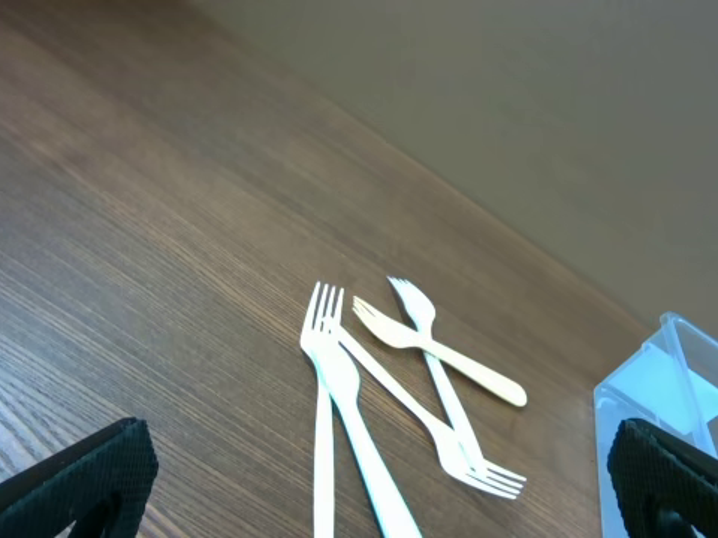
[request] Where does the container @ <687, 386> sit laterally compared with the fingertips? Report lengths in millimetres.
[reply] From here, 208 mm right.
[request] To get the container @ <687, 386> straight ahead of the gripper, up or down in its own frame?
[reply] Move down.
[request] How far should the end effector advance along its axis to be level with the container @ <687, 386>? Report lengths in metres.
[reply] 0.193 m in the pointing direction.
